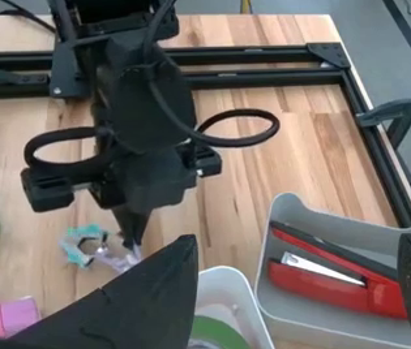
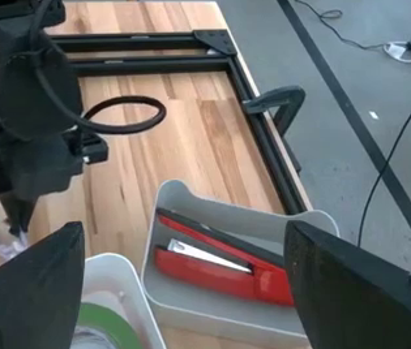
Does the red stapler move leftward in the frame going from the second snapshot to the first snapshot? no
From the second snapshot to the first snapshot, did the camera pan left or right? left
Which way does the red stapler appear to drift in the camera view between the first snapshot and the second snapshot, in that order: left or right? left
